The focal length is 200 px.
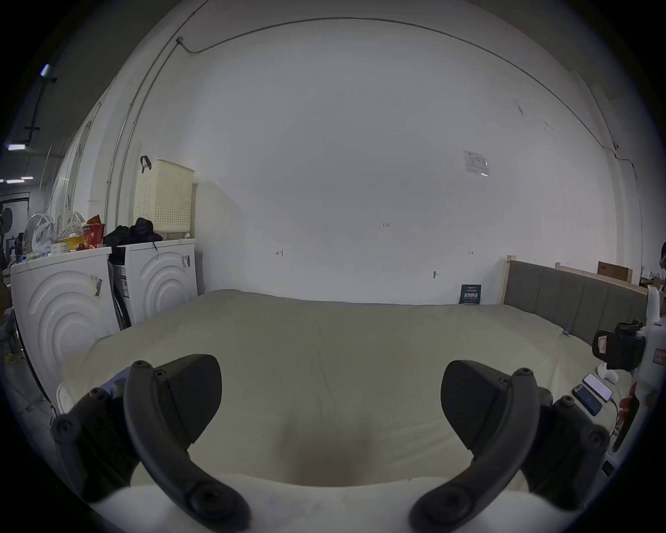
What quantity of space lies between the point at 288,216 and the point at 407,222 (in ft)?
2.35

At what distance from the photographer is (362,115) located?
1.02 meters

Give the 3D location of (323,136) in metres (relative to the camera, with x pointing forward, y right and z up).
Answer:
(1.063, -0.065, 0.821)

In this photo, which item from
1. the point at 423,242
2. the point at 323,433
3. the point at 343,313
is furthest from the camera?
the point at 423,242

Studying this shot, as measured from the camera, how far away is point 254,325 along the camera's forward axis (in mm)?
734

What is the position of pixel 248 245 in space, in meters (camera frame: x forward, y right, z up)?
(1.192, -0.545, 0.142)

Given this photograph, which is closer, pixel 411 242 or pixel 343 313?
pixel 343 313

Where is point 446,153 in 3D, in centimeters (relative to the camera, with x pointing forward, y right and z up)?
(101.8, 74.4, 75.1)

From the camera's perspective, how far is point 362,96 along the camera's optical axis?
39.28 inches

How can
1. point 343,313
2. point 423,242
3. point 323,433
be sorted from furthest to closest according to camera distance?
point 423,242 > point 343,313 > point 323,433

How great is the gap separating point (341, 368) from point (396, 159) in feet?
3.78

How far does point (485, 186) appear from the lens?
1022mm

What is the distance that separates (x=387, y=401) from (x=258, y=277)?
1.07m

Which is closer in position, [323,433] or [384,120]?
[323,433]

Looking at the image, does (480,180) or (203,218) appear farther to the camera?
(203,218)

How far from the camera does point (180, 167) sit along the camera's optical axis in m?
0.92

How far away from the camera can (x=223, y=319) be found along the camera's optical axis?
751 millimetres

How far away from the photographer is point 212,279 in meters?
1.25

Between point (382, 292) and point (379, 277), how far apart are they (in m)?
0.09

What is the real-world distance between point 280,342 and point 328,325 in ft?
0.76

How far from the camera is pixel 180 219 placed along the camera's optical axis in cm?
101.9

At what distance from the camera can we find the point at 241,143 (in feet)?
3.61

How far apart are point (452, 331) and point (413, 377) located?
1.301 feet
